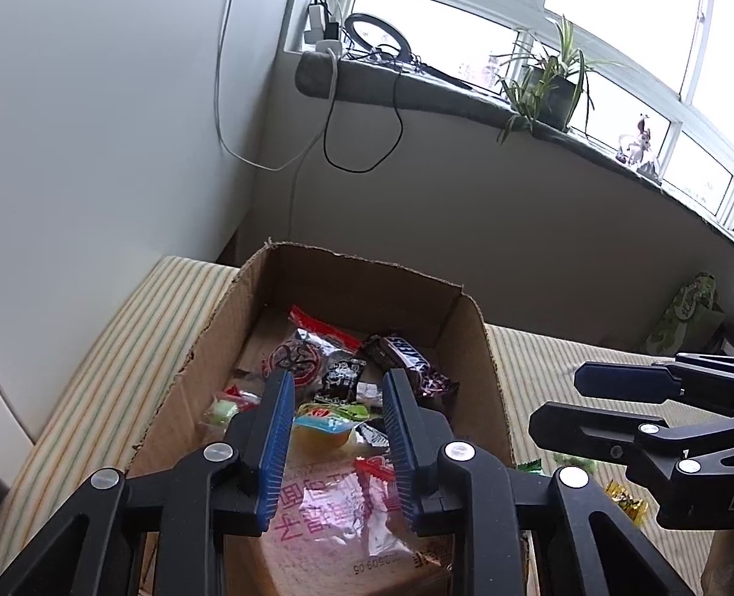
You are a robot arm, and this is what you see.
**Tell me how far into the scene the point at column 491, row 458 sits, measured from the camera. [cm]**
Approx. 7.7 centimeters.

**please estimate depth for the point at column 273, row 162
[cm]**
Approx. 64.4 centimeters.

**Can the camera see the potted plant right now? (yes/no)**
Yes.

